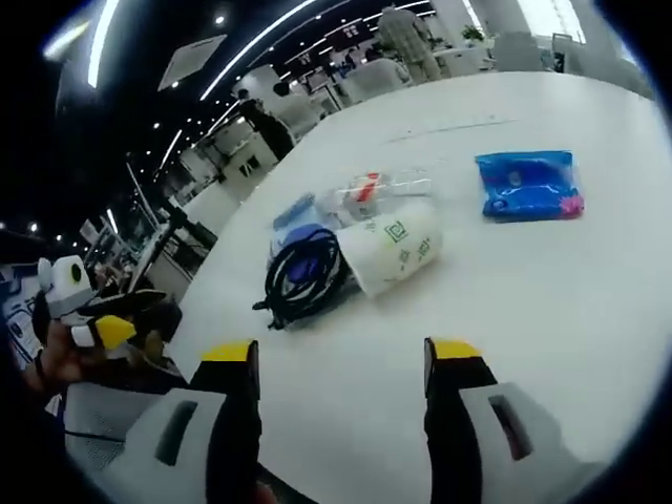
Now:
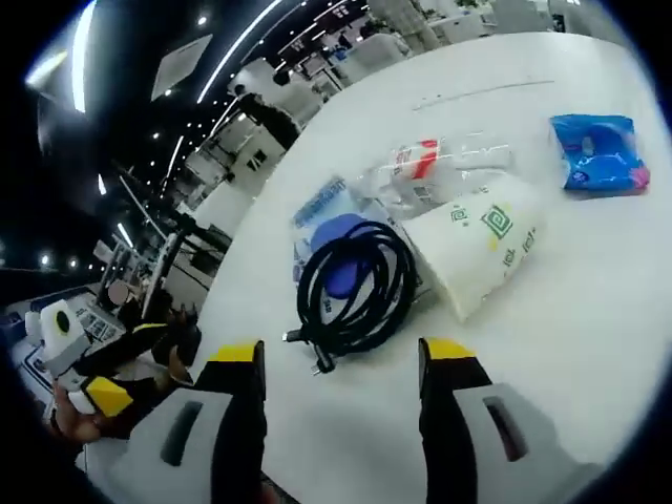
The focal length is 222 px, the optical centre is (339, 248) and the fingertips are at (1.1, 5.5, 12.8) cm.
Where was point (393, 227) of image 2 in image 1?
[335, 234]
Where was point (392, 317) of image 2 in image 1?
[325, 295]
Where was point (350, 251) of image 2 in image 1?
[309, 251]
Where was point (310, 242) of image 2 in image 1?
[282, 242]
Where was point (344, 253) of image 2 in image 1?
[304, 252]
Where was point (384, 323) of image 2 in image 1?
[320, 297]
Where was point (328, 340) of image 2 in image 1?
[283, 309]
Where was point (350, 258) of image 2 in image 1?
[307, 256]
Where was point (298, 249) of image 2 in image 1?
[273, 248]
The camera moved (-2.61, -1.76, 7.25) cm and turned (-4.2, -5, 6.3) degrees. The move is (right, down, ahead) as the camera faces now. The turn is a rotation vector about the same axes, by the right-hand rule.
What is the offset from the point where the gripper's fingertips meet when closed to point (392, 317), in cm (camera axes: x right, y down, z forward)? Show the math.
Match in image 1: (325, 295)
Lens distortion: too large to triangulate
Depth by eye ≈ 14.3 cm
Right of the camera ≈ 3.6 cm
Down from the camera ≈ 4.7 cm
Offset = (right, down, depth) - fingertips = (3.6, 4.7, 14.3) - (1.1, 5.5, 12.8) = (2.5, -0.8, 1.5) cm
Would the fingertips close on that exact spot? no
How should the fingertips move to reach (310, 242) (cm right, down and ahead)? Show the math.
Match in image 1: (282, 242)
Lens distortion: too large to triangulate
Depth by eye ≈ 27.4 cm
Right of the camera = (x - centre x) * depth / focal length = (310 - 339) * 27.4 / 222 = -3.6 cm
Down from the camera = (y - centre y) * depth / focal length = (242 - 248) * 27.4 / 222 = -0.7 cm
Offset = (right, down, depth) - fingertips = (-3.6, -0.7, 27.4) - (1.1, 5.5, 12.8) = (-4.7, -6.2, 14.6) cm
Would the fingertips close on that exact spot? no
